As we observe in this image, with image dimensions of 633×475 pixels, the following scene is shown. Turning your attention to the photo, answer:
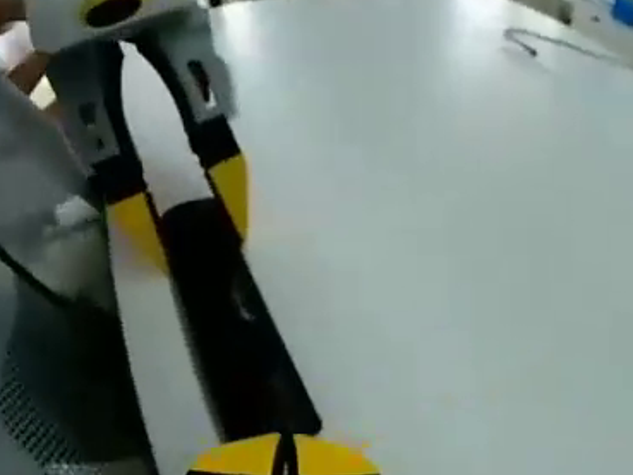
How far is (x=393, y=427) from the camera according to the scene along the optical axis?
0.137 metres

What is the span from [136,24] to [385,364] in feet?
0.637

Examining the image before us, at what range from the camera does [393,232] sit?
0.208 m

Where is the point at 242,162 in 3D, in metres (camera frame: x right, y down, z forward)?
(-0.037, -0.038, 0.179)

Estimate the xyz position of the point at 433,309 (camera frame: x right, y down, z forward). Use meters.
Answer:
(0.059, 0.036, 0.175)

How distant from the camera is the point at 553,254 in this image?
0.647 ft

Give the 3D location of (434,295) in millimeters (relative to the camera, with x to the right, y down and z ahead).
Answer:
(62, 29, 180)

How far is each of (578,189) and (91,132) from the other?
1.108 ft

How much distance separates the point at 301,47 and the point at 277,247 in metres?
0.329

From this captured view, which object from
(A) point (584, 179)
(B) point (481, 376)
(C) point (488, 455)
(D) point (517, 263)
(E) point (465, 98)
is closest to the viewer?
(C) point (488, 455)

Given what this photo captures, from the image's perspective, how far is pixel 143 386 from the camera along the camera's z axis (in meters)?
0.146

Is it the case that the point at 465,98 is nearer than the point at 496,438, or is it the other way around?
the point at 496,438

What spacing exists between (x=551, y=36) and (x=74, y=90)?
870mm

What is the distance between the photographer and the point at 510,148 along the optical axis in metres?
0.271

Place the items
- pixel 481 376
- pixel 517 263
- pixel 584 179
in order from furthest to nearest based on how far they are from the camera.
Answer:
1. pixel 584 179
2. pixel 517 263
3. pixel 481 376

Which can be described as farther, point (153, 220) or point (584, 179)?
point (584, 179)

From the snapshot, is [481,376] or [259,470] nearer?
[259,470]

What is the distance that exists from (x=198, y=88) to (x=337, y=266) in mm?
117

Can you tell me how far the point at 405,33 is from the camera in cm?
46.8

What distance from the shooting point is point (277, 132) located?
279mm

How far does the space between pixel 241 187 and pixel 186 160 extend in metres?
0.102

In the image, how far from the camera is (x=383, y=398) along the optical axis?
0.146 meters

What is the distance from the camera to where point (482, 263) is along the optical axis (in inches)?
7.63
